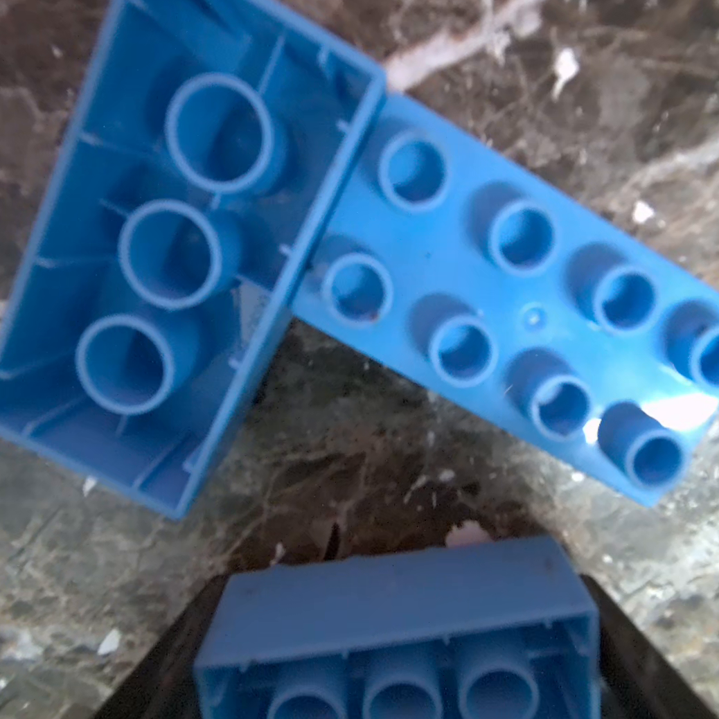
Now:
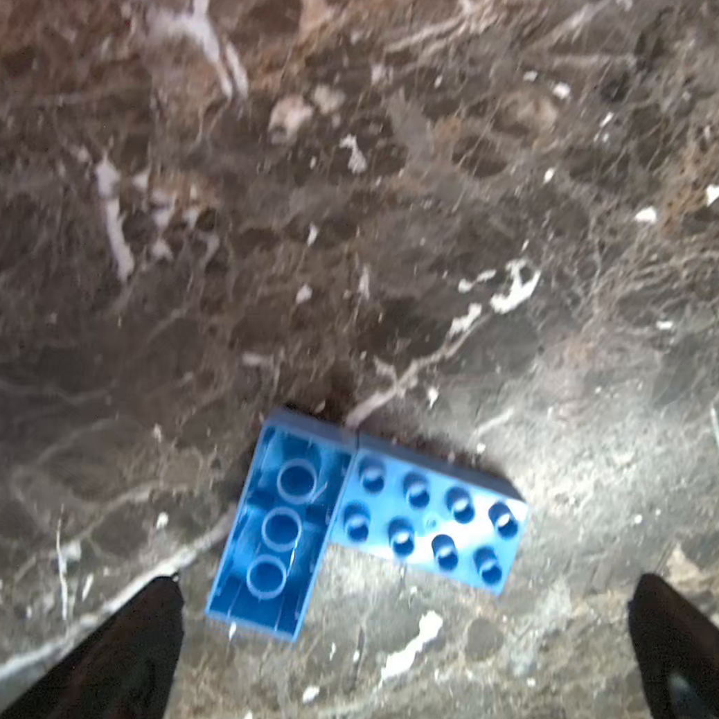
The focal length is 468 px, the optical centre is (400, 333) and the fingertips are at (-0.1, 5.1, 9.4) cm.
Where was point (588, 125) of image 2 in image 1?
out of view
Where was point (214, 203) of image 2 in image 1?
out of view
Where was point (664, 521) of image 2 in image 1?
out of view
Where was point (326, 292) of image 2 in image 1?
out of view
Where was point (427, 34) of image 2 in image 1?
out of view
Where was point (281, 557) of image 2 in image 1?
[164, 322]
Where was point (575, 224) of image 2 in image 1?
out of view
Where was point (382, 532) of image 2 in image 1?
[412, 316]
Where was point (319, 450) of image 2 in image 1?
[279, 51]
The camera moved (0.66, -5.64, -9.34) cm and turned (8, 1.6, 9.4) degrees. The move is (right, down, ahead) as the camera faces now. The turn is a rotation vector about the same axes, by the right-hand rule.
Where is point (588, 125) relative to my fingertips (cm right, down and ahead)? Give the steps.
Match in image 1: out of view, so can't triangulate
Estimated depth ≈ 17.5 cm
Right of the camera ≈ 7.1 cm
Down from the camera ≈ -7.3 cm
From the fingertips = (right, down, depth) − fingertips = (7.1, -7.3, 17.5) − (-0.1, 5.1, 9.4) = (7.2, -12.4, 8.1) cm
Between the fingers? no
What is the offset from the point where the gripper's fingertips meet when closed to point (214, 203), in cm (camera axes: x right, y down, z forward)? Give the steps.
Match in image 1: out of view, so can't triangulate
Estimated depth ≈ 16.7 cm
Right of the camera ≈ -6.6 cm
Down from the camera ≈ -4.3 cm
From the fingertips = (right, down, depth) − fingertips = (-6.6, -4.3, 16.7) − (-0.1, 5.1, 9.4) = (-6.5, -9.4, 7.3) cm
Between the fingers? no
